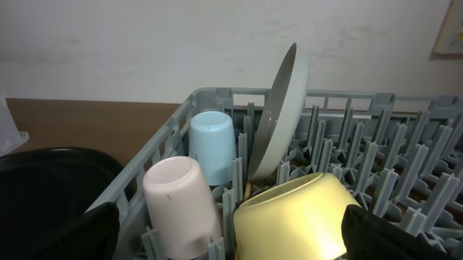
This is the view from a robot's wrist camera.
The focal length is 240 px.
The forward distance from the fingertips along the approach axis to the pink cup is 9.3 cm.
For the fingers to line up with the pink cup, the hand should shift 4.3 cm to the left.
